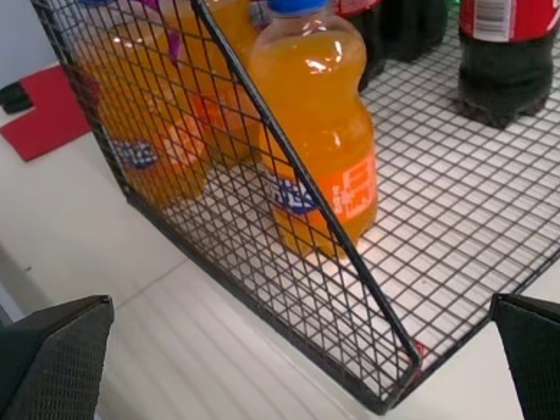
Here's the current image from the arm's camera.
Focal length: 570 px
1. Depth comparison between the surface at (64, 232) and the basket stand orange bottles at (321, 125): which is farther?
surface at (64, 232)
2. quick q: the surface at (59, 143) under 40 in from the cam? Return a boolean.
true
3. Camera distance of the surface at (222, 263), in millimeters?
347
